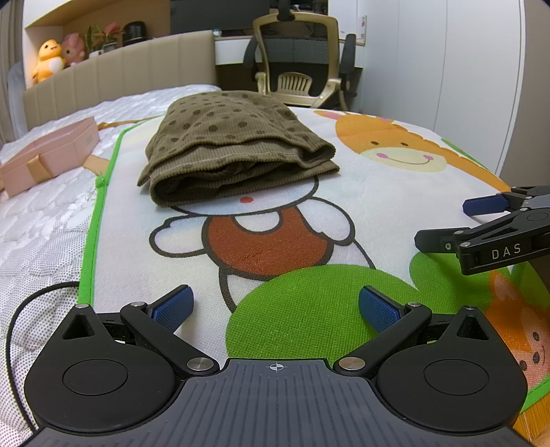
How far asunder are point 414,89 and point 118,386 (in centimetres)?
132.5

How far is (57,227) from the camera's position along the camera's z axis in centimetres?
22.9

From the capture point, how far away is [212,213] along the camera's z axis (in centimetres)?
24.4

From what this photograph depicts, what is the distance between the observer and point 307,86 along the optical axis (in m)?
1.169

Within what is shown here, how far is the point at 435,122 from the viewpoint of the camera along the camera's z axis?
0.878 m

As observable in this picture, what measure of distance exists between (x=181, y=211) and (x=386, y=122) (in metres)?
0.471

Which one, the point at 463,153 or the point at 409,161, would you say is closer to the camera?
the point at 409,161

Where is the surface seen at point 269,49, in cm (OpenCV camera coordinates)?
(-3.9, -100.4, 120.0)

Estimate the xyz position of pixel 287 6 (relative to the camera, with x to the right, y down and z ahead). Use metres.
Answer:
(0.050, -1.012, 0.853)

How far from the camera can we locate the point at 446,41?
2.135 ft

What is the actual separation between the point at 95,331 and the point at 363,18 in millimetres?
1862

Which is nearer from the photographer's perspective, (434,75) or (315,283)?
(315,283)

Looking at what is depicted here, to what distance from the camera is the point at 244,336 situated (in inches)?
5.70

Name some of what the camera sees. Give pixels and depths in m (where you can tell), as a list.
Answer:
- cartoon mat (343, 206): 0.257 m
- bed (44, 213)

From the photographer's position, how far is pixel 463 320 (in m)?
0.071

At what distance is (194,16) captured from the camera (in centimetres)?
123.9

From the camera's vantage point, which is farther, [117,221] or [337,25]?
[337,25]

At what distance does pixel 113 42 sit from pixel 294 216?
1.808m
